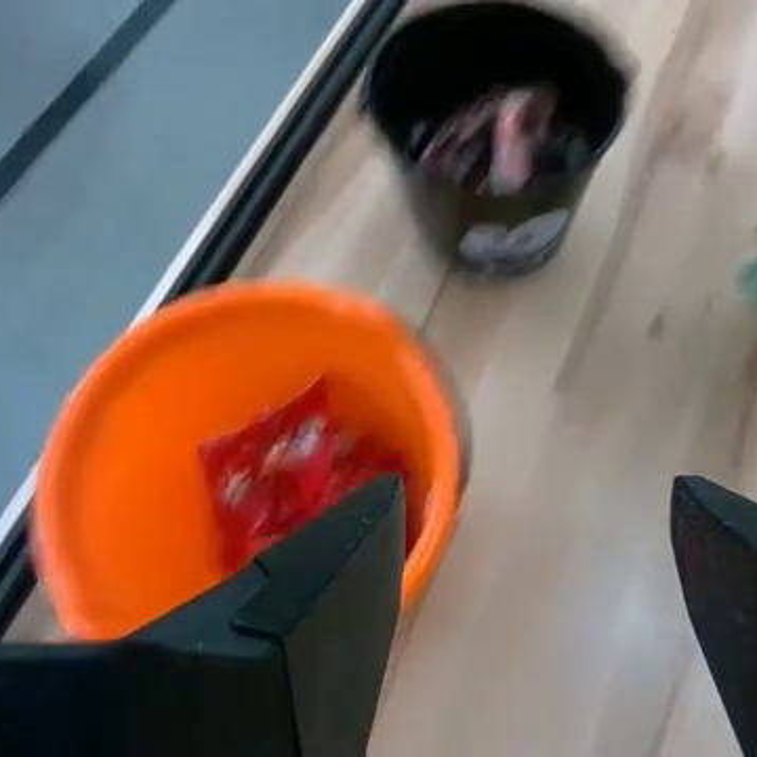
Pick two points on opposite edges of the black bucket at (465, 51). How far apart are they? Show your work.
Actual size ~ 14.0 cm
Opposite edges: (369, 70), (589, 180)
Size in the image = sqrt((589 - 369)**2 + (180 - 70)**2) = 246 px
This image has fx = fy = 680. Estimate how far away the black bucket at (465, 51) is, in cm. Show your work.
Depth = focal length * actual size / size in the image = 680 * 14.0 / 246 = 38.7 cm
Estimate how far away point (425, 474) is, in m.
0.310
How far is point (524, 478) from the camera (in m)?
0.408
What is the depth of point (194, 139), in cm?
156.4
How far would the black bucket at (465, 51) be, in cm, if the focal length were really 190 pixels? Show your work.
Depth = focal length * actual size / size in the image = 190 * 14.0 / 246 = 10.8 cm
